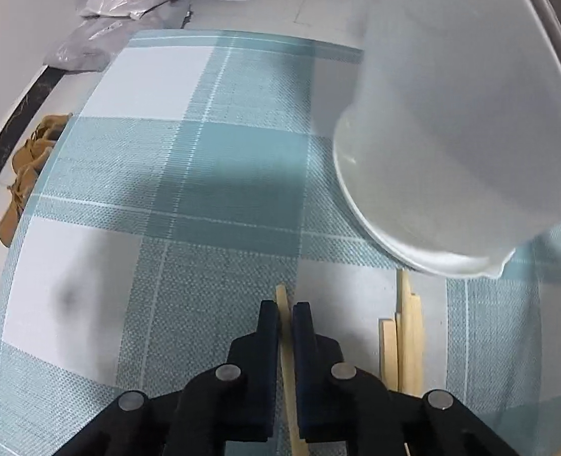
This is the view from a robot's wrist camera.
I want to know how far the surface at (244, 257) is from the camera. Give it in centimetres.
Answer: 13.7 centimetres.
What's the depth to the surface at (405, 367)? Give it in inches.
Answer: 4.6 inches.
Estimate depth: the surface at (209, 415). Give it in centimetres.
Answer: 5.9 centimetres.
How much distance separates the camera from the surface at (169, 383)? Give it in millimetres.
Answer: 113 millimetres.
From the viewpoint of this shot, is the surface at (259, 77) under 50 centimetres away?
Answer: Yes.
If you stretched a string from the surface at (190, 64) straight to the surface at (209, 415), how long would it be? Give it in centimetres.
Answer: 20.4 centimetres.
